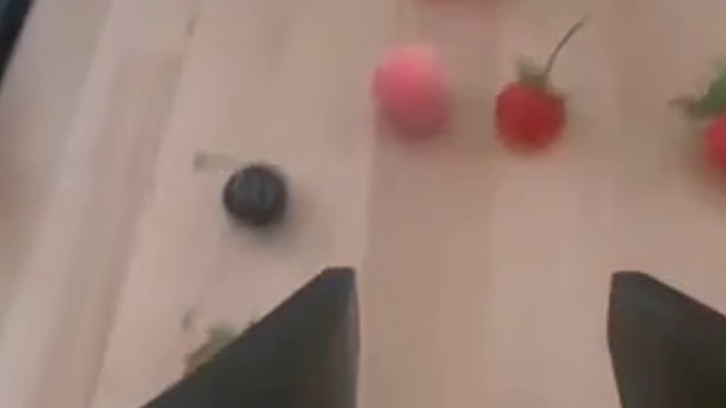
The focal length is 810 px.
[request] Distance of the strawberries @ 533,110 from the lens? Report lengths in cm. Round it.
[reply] 30 cm
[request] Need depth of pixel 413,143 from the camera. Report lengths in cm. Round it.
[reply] 32 cm
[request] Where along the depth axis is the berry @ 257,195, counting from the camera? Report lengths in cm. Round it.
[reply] 31 cm
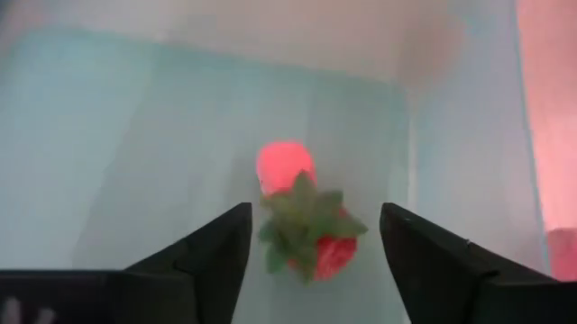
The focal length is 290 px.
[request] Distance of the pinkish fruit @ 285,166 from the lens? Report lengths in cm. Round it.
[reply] 13 cm
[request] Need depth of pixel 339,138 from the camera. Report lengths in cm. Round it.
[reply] 16 cm
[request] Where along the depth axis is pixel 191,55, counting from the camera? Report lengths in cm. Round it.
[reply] 17 cm
